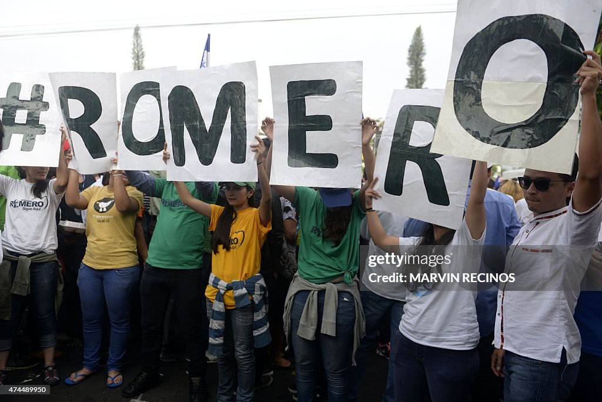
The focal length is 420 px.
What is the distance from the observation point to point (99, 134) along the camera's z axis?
3520 millimetres

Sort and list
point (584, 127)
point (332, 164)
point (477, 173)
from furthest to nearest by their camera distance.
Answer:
point (332, 164), point (477, 173), point (584, 127)

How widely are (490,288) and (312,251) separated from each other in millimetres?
1240

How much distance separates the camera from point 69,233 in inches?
176

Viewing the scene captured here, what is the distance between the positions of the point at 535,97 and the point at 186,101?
232 centimetres

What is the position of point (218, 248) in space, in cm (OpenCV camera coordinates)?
(-64, 37, 329)

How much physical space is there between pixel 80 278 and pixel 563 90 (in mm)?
3981

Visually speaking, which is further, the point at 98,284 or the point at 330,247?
the point at 98,284

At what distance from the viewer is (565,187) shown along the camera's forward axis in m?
2.22

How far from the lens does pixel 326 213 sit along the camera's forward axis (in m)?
3.00

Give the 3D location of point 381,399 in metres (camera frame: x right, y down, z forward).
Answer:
(0.70, 1.73, 3.69)

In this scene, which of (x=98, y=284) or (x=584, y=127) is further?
(x=98, y=284)

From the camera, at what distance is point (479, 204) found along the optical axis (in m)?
2.24

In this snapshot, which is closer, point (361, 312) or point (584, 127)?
point (584, 127)

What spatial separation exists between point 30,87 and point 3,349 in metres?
2.32

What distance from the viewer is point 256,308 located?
10.5 ft

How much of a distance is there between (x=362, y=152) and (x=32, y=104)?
114 inches

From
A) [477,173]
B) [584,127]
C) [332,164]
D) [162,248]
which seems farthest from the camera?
[162,248]

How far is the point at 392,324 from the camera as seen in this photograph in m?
3.30

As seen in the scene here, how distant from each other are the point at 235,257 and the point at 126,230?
1.36 metres

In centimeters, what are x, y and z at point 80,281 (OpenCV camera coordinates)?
(-202, 74, 388)

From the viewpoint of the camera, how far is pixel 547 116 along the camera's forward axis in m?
2.06

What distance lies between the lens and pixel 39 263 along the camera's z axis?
3830mm
